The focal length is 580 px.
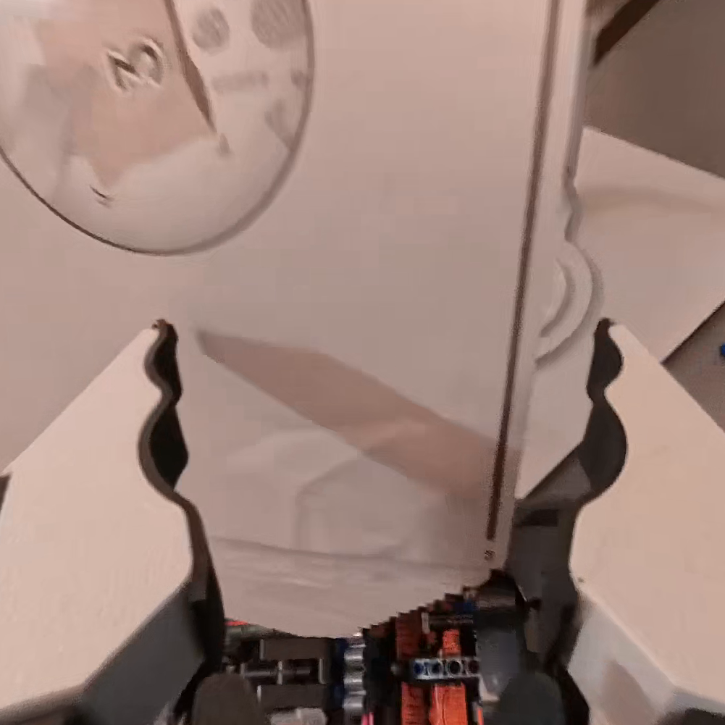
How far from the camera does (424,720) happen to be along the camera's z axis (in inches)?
9.24

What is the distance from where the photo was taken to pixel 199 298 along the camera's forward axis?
14.8 cm

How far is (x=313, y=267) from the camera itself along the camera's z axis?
0.461 feet

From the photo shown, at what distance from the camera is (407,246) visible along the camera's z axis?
0.135 m

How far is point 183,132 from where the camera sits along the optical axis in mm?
137

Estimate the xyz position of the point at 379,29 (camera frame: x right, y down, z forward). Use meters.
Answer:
(0.004, -0.071, 0.126)

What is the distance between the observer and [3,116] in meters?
0.145

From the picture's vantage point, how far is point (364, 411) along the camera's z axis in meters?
0.149

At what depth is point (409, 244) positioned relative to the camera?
0.441ft

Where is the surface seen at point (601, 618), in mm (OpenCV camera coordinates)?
(27, 29, 65)

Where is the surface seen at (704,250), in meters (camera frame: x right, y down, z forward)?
(0.170, -0.056, 0.284)

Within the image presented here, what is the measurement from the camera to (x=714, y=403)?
254mm
